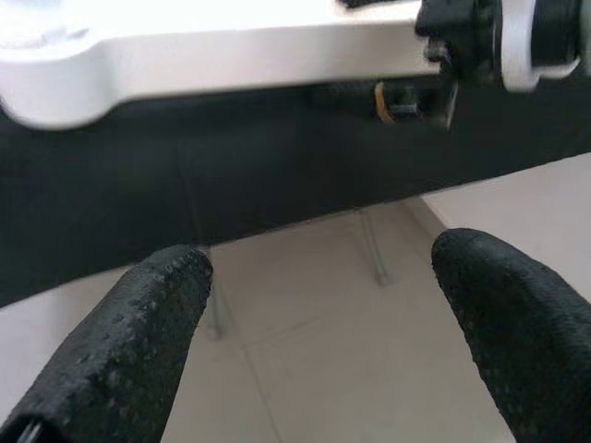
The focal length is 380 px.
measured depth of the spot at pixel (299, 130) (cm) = 23.6
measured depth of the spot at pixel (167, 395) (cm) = 7.2
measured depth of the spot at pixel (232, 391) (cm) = 77.6
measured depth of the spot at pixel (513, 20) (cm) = 16.0
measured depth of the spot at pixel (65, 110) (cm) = 16.9
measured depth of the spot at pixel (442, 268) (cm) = 9.4
